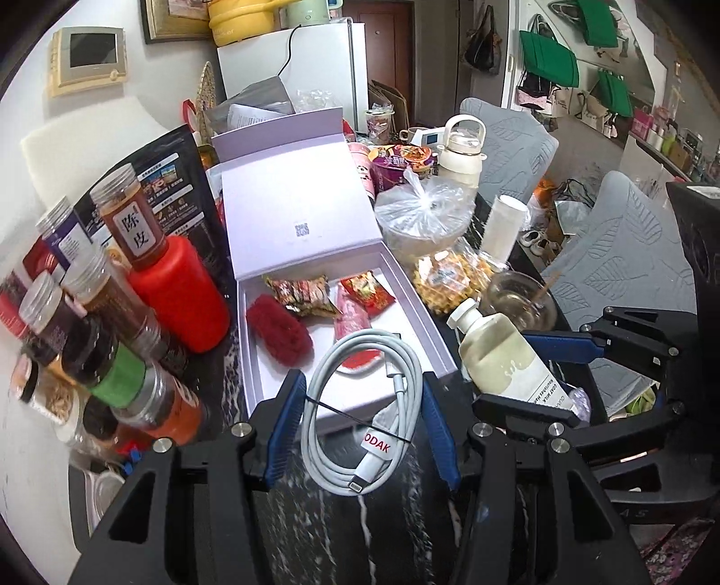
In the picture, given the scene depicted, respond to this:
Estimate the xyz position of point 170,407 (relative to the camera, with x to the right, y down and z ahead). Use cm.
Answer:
(-20.3, 11.2, 23.3)

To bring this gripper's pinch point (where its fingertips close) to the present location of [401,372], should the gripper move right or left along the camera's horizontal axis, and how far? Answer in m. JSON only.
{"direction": "right", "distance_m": 0.019}

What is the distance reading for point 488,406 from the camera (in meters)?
0.115

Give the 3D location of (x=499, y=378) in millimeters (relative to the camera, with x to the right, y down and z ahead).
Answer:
(73, 38, 126)

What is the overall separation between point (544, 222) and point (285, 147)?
1.833 metres

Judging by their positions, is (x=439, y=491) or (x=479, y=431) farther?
(x=439, y=491)

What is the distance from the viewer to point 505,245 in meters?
0.386

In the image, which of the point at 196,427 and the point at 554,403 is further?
the point at 196,427

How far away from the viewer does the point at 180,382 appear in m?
0.281

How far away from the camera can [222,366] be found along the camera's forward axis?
34.5 cm

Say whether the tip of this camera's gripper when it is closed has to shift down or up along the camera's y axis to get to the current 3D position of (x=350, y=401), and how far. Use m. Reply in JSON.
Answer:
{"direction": "down", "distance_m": 0.078}

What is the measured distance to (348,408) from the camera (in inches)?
9.94

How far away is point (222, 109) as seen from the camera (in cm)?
43.6

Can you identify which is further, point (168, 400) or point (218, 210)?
point (218, 210)

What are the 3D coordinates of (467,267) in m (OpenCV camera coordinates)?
(0.155, -0.054, 0.371)

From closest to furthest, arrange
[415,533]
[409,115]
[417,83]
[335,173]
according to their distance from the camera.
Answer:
[415,533]
[335,173]
[417,83]
[409,115]

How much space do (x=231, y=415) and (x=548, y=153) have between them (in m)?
0.766

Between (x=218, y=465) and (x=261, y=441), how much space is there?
1.7cm

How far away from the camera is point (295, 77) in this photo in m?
0.688

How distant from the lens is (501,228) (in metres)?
0.368

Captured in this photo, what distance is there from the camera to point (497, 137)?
617 millimetres

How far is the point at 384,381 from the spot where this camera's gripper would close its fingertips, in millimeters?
203

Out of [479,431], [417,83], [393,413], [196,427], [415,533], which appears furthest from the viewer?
[417,83]

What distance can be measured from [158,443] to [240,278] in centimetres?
32.9

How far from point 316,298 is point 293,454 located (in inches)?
7.65

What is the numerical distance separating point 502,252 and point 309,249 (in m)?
0.302

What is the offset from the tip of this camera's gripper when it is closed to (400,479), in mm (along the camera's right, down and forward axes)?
(45, 154, 121)
